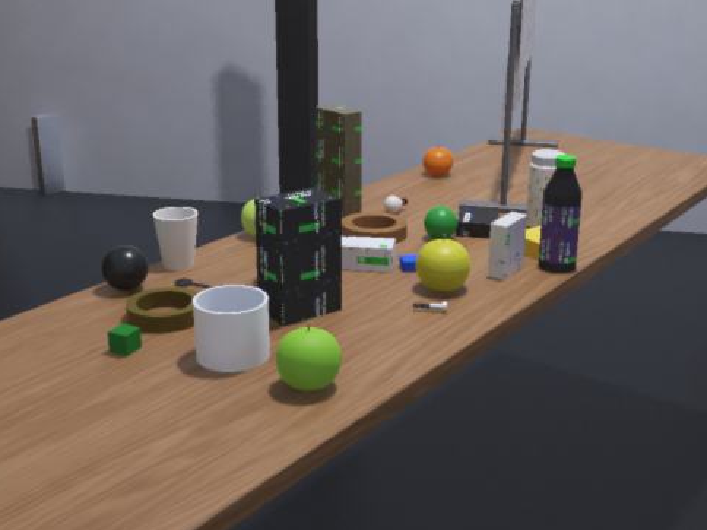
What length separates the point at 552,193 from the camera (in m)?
1.444

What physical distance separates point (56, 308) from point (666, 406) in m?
1.907

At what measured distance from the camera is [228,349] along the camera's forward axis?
3.796ft

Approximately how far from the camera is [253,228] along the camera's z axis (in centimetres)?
160.1

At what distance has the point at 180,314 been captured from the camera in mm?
1272

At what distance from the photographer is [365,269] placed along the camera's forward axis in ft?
4.871

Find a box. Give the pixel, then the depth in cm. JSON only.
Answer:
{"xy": [507, 246], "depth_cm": 143.8}

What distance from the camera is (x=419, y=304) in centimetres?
133.9

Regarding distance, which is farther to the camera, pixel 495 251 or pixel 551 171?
pixel 551 171

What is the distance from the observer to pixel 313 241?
128.0 cm

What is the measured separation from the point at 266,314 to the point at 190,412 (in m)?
0.165

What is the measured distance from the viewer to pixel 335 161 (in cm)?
169.4

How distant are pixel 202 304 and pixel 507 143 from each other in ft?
2.446

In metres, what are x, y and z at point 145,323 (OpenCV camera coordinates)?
(-0.274, 0.077, 1.269)

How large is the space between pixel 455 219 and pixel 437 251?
237mm

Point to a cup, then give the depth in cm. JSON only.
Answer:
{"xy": [177, 237], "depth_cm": 146.2}

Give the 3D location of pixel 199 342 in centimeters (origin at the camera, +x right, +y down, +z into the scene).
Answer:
(-18.8, 9.4, 117.4)
